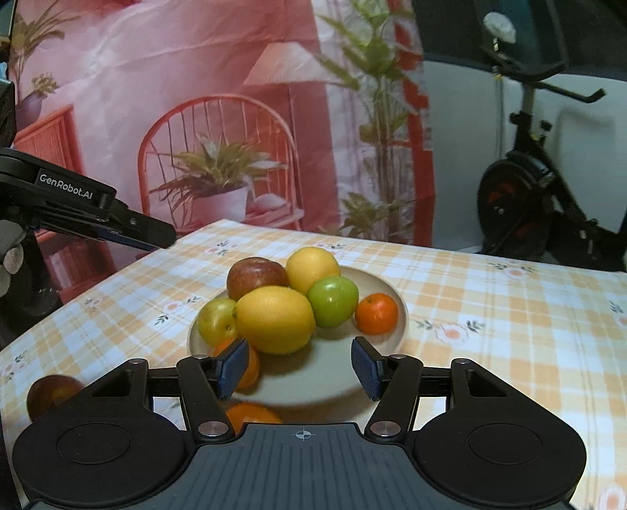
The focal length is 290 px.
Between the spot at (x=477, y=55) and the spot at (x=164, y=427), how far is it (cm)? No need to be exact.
It comes to 192 cm.

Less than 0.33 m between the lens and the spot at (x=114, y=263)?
no

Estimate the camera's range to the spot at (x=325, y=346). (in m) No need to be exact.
That's 0.25 m.

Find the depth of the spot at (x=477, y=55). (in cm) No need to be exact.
About 106 cm.

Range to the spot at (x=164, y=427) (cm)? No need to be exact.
Somewhere near 5 cm.

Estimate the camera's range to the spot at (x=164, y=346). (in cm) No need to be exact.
28 cm from the camera.

